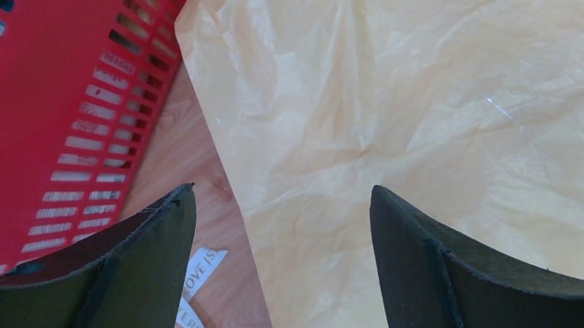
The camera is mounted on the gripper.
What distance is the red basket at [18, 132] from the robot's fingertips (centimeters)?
Estimated at 22 cm.
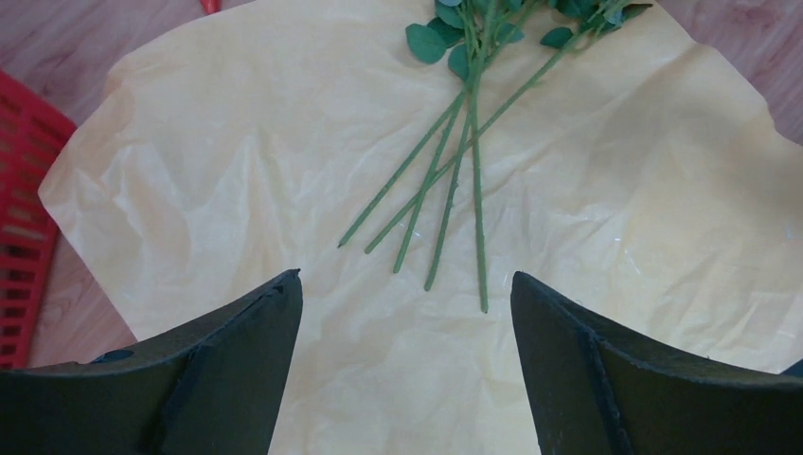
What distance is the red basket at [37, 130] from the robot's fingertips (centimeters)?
Estimated at 35 cm.
